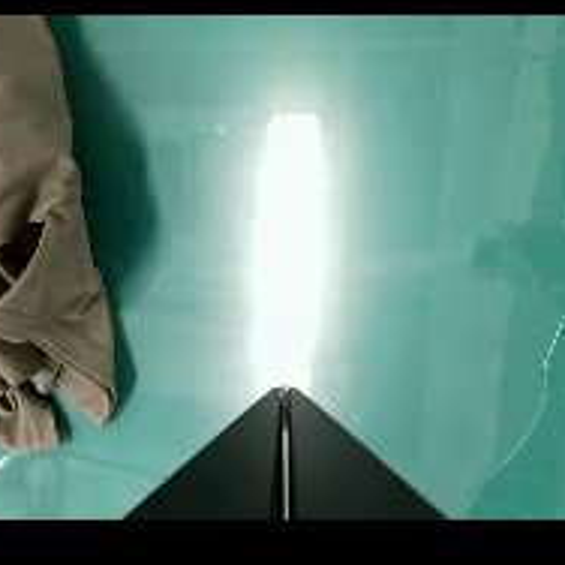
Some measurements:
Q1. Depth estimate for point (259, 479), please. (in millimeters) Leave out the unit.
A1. 117

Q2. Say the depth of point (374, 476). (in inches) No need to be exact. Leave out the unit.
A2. 5

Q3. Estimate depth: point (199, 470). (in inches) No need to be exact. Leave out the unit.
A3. 5

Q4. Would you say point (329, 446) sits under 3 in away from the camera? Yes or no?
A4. no

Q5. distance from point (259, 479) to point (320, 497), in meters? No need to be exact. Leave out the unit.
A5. 0.01

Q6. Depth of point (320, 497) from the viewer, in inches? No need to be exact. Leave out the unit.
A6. 5

